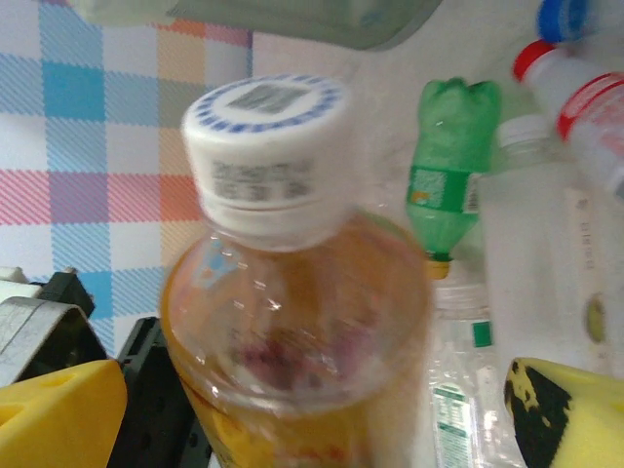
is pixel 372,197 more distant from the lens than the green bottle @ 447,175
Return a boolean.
True
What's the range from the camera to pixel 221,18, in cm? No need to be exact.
31
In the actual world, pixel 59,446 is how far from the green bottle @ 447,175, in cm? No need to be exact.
28
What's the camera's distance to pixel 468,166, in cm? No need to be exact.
29
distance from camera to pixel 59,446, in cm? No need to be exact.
7
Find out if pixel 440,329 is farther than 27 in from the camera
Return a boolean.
False
